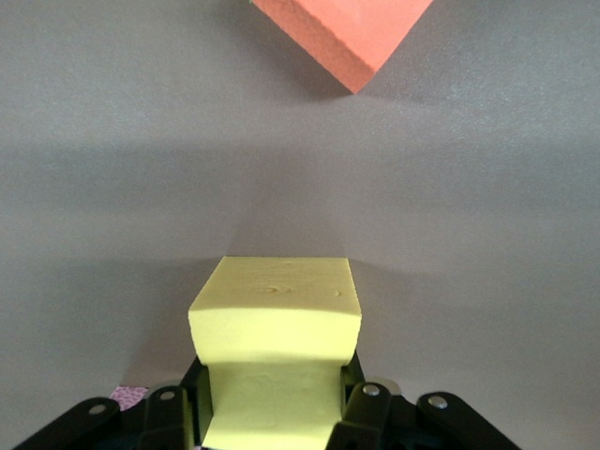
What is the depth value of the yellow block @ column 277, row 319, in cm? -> Roughly 12.9 cm from the viewpoint.
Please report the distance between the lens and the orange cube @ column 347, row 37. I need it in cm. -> Roughly 10.5 cm.
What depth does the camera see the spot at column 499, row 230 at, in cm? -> Estimated at 17.7 cm.
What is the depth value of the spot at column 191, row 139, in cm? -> 17.1 cm from the camera.
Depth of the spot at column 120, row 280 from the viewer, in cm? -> 18.9 cm from the camera.
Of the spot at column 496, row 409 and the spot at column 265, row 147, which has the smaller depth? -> The spot at column 265, row 147 is closer.
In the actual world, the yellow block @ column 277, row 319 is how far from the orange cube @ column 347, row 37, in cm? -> I'd say 9.4 cm.
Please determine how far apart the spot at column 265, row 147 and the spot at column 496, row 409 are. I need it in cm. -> Just about 19.0 cm.
